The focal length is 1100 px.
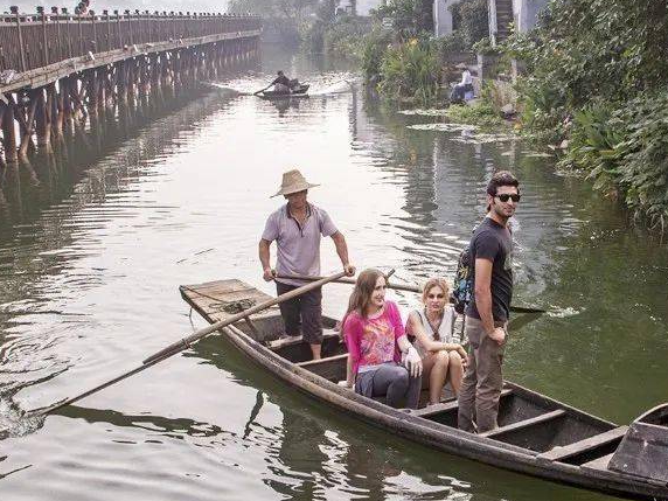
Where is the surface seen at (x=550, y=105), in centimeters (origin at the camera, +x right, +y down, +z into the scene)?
(392, -262, 1974)

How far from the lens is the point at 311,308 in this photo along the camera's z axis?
10.2 metres

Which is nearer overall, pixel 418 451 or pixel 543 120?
pixel 418 451

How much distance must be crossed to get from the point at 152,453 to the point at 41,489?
964 millimetres

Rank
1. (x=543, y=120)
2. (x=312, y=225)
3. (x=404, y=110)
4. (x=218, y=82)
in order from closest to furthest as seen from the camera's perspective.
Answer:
(x=312, y=225) < (x=543, y=120) < (x=404, y=110) < (x=218, y=82)

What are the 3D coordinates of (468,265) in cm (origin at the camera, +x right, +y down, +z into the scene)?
(95, 11, 769)

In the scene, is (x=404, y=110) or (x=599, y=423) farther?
(x=404, y=110)

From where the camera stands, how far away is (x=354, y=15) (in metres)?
73.8

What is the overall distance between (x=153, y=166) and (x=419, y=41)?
16785 millimetres

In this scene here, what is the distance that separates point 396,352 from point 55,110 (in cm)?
2439

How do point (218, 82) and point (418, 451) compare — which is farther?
point (218, 82)

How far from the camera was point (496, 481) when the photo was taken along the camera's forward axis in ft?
25.8

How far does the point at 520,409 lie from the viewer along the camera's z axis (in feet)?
27.7

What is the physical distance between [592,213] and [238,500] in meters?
10.5

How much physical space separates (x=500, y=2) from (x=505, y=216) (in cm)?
3079

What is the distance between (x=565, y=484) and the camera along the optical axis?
23.5 feet

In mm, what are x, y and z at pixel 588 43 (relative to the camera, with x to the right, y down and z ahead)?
(3898, -3172, 16737)

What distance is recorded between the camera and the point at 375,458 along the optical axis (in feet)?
27.7

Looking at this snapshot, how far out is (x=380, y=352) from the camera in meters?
8.81

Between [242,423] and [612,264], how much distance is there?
6.37 metres

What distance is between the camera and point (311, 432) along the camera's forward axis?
29.7ft

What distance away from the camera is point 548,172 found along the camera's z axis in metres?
20.9

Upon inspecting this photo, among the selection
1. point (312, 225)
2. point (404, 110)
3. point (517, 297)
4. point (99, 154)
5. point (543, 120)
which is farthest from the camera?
point (404, 110)
